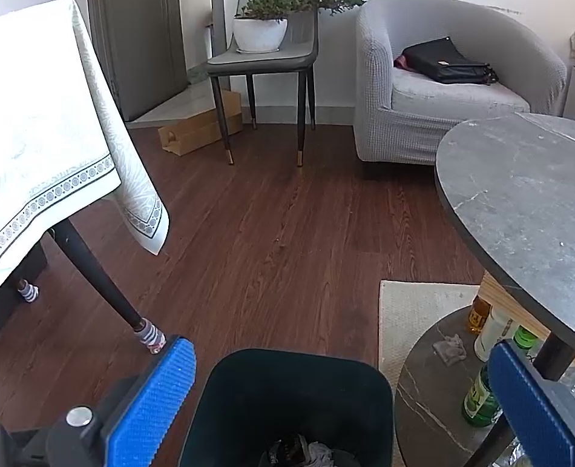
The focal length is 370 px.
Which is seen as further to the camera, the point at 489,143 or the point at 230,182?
the point at 230,182

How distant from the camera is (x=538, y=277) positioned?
0.186 m

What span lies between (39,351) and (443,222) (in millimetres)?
1236

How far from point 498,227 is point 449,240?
0.854m

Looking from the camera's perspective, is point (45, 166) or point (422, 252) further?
point (422, 252)

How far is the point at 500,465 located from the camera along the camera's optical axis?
39.1 centimetres

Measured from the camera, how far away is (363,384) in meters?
0.430

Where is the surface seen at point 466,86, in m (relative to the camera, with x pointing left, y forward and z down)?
(-0.600, 1.096, -0.511)

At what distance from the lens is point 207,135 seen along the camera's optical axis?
5.509ft

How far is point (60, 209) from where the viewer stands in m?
0.433

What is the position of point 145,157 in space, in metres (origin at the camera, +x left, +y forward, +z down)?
(0.695, 1.690, -0.361)

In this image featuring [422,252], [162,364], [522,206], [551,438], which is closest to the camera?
[551,438]

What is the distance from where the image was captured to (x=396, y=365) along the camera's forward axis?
27.85 inches

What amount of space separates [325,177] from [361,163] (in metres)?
0.181

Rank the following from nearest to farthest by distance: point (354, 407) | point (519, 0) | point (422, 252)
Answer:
point (354, 407) < point (422, 252) < point (519, 0)

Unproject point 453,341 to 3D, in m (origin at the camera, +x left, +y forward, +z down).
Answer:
(-0.288, 0.588, 0.192)

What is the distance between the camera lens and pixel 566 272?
0.186m

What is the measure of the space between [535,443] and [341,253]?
3.112ft

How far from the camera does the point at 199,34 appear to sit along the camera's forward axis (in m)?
2.606

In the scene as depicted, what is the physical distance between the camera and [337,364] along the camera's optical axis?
42.7 centimetres

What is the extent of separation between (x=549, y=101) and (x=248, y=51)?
3.680ft

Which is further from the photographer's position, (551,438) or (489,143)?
(489,143)

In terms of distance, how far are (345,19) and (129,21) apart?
4.708ft
